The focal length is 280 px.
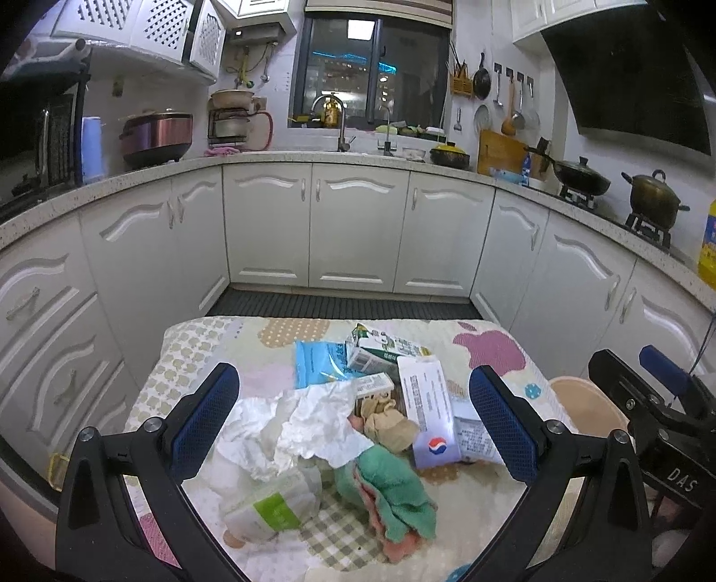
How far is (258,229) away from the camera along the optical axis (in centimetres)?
131.6

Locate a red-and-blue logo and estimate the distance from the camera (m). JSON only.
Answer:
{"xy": [437, 445], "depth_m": 0.231}

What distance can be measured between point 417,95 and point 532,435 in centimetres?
209.4

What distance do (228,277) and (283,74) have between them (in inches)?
53.48

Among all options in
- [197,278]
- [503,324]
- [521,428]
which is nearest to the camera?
[521,428]

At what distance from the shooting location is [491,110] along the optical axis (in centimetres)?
124.0

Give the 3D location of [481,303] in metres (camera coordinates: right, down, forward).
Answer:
(0.683, 0.056, 1.375)

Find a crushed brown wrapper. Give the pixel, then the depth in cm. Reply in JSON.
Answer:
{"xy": [385, 421], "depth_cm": 23.0}

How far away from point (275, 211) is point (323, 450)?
1.246 m

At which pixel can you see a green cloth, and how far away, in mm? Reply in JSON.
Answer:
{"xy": [394, 493], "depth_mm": 188}

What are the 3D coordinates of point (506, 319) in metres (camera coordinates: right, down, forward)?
(0.699, 0.120, 1.128)

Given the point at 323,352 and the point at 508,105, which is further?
the point at 508,105

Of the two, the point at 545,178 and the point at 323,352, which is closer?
the point at 323,352

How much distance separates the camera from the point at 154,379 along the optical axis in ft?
0.950

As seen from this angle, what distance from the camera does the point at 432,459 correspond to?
0.739ft

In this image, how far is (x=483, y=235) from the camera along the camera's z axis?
1346 millimetres

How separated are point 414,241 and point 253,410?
1.280 meters

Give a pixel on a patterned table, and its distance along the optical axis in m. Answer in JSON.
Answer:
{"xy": [206, 345], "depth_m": 0.368}

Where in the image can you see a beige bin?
(582,403)

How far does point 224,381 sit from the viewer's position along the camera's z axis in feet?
0.308

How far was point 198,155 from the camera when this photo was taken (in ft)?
4.423

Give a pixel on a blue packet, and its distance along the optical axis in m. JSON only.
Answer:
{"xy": [318, 363], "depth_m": 0.311}

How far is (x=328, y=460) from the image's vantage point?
0.196m
